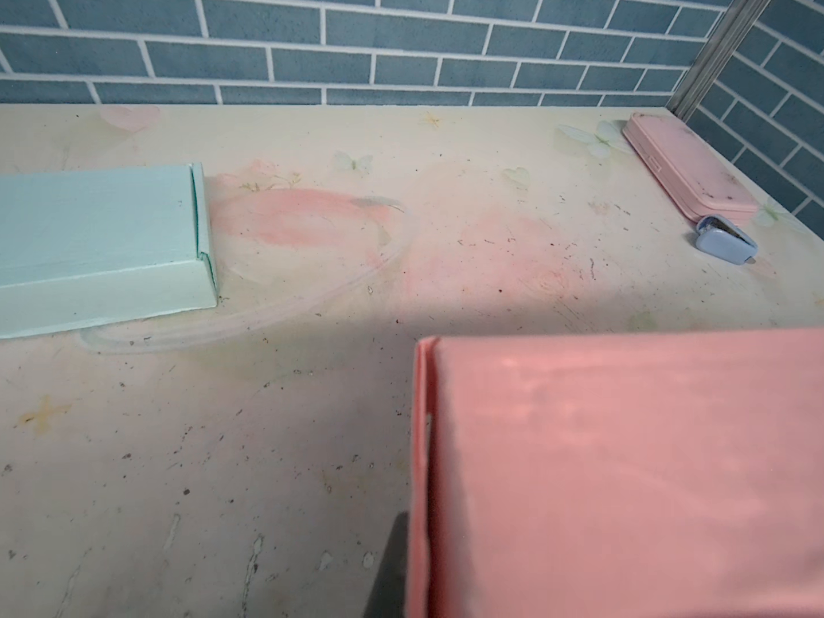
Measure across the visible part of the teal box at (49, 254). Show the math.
Physical span ≈ 11.2 cm
Edges: (40, 174), (59, 331)
Span in the image = √((59 − 40)² + (331 − 174)²) = 158 px
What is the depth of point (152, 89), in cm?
44.4
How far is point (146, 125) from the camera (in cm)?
39.9
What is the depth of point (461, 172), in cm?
45.0
